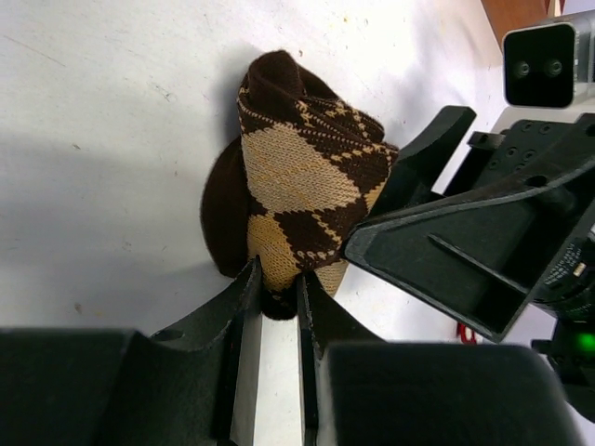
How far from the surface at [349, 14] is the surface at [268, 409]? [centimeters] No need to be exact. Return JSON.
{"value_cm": 22}

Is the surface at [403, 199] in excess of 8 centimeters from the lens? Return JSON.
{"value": true}

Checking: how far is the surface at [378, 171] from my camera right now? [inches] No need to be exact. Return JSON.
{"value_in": 5}

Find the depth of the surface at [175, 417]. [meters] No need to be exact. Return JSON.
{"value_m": 0.05}

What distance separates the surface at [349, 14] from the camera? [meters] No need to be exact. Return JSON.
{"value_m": 0.20}

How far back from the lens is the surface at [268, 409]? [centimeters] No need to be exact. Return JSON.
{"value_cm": 20}

